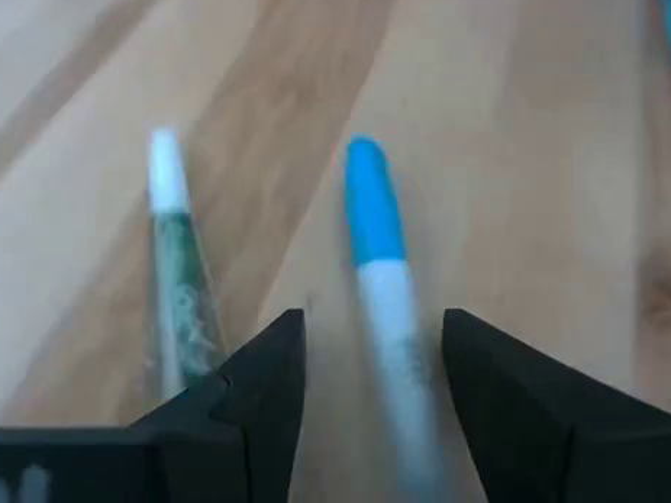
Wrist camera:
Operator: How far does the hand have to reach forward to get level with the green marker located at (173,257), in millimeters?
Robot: That'd be 9 millimeters.
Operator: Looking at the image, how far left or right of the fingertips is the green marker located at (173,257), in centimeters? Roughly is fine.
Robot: From here, 5 centimeters left.
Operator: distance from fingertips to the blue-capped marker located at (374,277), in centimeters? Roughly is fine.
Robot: 1 centimeter, roughly.
